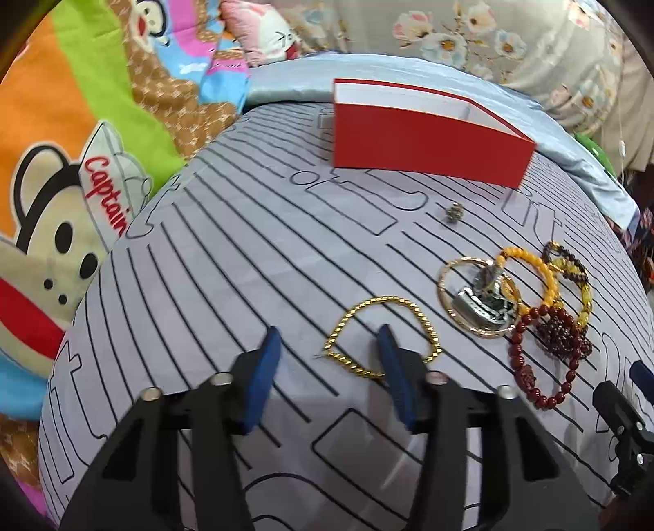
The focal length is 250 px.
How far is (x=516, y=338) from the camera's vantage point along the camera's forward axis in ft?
0.376

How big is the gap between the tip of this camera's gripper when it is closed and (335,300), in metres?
0.019

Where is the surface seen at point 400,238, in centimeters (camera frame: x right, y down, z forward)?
(5.2, -1.9, 17.1)

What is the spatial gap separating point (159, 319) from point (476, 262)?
21.3 cm

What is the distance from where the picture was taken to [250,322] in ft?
0.426

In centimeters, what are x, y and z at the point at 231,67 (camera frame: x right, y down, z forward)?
(-22.2, -46.2, 41.9)

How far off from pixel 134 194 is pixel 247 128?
0.190 m

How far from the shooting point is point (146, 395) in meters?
0.060

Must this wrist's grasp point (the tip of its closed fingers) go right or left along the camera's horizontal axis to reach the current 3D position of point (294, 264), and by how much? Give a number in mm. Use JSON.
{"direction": "left", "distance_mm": 20}

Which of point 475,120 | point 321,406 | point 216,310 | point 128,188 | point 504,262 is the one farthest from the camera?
point 475,120

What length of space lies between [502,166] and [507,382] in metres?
0.223

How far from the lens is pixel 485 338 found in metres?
0.123

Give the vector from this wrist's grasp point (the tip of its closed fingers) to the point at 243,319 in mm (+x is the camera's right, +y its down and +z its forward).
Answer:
(-46, -5, 0)

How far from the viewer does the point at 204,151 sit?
0.264m

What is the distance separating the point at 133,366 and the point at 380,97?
42.3 centimetres

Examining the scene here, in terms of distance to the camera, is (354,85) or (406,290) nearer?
(406,290)

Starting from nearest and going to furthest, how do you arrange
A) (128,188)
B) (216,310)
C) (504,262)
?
(216,310)
(504,262)
(128,188)

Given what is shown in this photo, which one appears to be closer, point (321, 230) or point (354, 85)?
point (321, 230)

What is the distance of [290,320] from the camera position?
0.132m

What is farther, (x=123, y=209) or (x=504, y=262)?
(x=123, y=209)

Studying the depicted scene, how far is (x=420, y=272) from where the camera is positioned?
0.503ft

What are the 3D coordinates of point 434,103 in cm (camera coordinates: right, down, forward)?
(16.9, -25.4, 31.1)

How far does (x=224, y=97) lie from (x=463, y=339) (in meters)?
0.487

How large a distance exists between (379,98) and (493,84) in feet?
3.373

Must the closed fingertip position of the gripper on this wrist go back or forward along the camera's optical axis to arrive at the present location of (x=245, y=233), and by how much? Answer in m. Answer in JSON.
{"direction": "forward", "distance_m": 0.041}

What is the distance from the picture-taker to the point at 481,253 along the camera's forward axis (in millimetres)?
165

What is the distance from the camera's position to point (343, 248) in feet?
0.538
